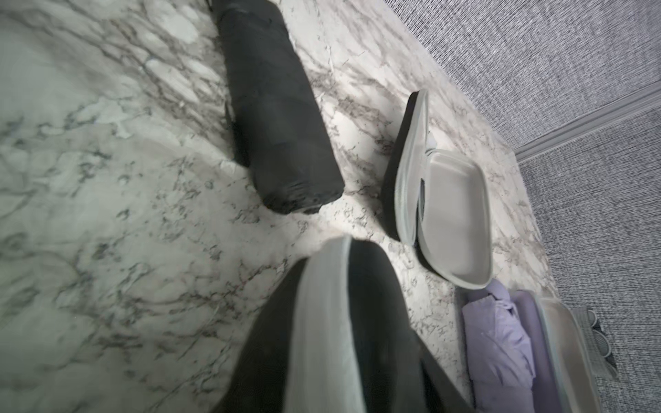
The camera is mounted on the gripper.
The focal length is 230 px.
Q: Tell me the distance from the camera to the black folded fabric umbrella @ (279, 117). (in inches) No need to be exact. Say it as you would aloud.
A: Five inches.
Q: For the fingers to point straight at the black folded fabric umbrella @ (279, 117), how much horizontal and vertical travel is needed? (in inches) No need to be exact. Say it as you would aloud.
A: One inch left and three inches up.
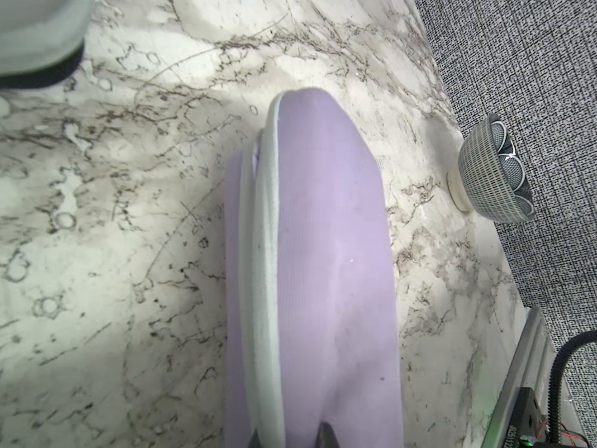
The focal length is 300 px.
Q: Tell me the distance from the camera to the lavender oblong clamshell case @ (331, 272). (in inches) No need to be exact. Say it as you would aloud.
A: Four inches.
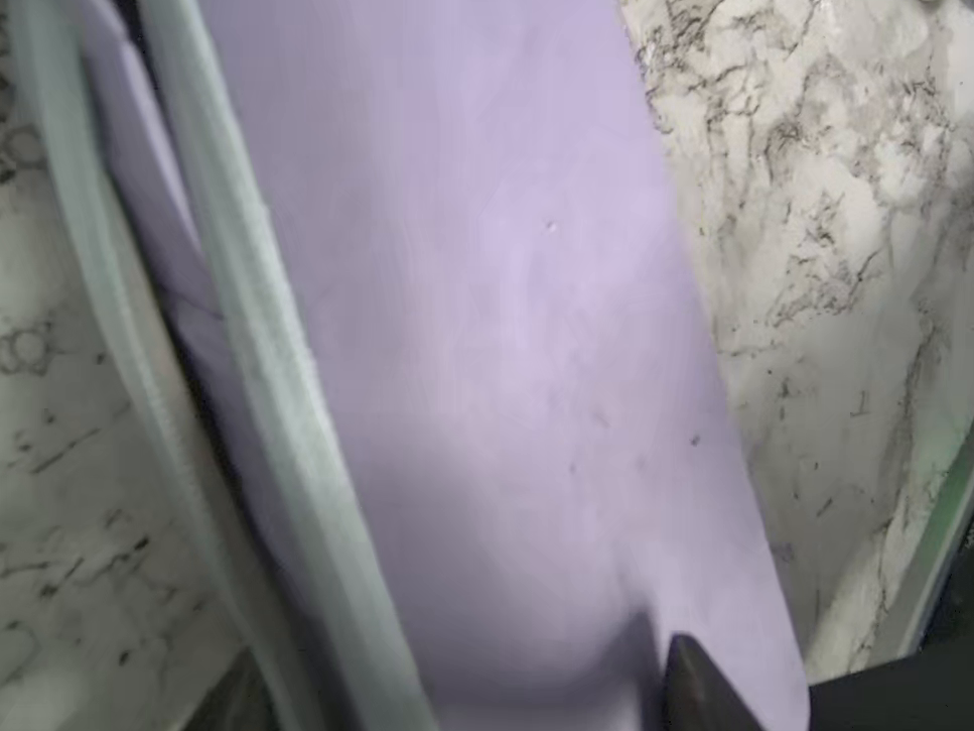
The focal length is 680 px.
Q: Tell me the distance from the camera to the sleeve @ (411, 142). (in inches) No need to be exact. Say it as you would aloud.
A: Three inches.
